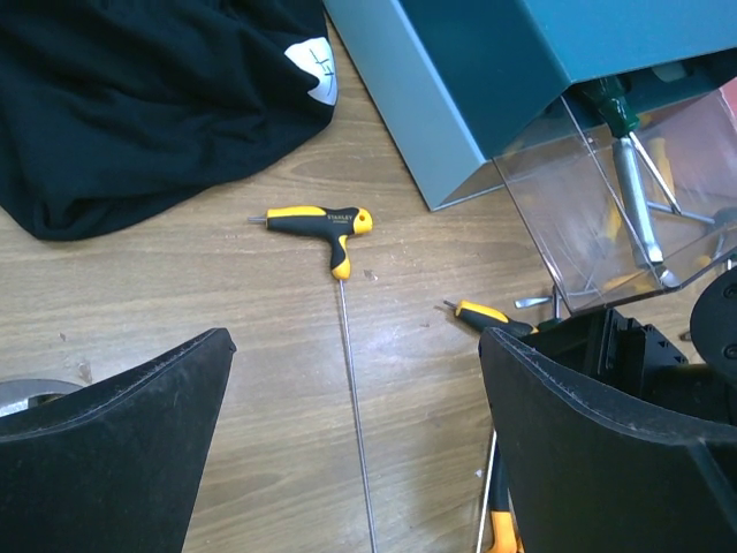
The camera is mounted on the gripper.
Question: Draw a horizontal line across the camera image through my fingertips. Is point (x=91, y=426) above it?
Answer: No.

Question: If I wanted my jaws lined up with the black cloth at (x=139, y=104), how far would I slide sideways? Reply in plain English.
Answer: 0.138 m left to line up with the black cloth.

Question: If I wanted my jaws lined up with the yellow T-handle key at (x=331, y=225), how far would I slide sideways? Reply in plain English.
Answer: 0.023 m left to line up with the yellow T-handle key at (x=331, y=225).

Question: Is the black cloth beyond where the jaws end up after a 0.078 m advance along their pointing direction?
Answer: Yes

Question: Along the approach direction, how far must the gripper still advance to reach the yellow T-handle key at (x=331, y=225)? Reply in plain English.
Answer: 0.159 m along the approach axis.

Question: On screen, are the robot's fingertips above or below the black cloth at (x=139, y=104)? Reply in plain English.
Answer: In the 2D image, the robot's fingertips are below the black cloth at (x=139, y=104).

